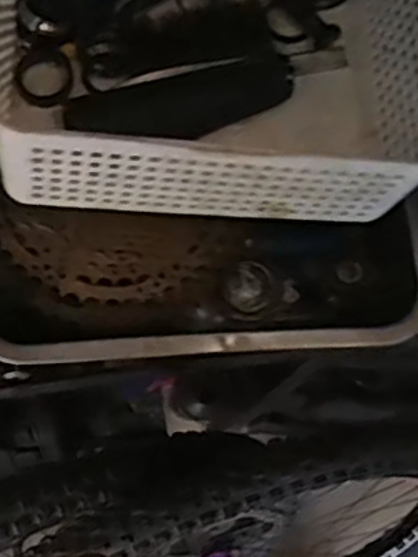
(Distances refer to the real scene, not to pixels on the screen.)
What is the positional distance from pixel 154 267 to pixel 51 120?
11.1 centimetres

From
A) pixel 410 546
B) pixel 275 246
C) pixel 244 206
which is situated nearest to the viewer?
pixel 244 206

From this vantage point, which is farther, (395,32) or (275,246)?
(275,246)

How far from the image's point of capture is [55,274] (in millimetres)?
472

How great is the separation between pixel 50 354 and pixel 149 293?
0.073 m

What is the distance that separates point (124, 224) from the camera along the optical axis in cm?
47.9

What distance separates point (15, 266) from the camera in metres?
0.470

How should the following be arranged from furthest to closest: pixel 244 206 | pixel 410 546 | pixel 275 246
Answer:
1. pixel 410 546
2. pixel 275 246
3. pixel 244 206

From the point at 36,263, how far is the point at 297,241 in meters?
0.184

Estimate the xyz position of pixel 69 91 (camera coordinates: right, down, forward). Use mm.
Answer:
(-87, -116, 472)

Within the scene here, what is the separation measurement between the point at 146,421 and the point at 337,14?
98.2 cm

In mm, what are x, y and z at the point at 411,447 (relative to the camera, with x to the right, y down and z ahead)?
(211, 180, 845)

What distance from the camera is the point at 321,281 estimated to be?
53.8 centimetres

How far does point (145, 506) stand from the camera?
0.728 metres

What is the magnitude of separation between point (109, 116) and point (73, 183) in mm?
76

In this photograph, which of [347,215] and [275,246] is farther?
[275,246]

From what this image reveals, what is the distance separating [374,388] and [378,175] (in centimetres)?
52.6

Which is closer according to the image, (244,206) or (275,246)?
(244,206)

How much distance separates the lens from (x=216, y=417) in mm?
1153

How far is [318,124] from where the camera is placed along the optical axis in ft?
1.645

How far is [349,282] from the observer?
0.528 m

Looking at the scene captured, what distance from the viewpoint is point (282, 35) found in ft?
1.723

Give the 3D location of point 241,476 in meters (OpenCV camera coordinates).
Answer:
(0.029, 0.185, 0.722)
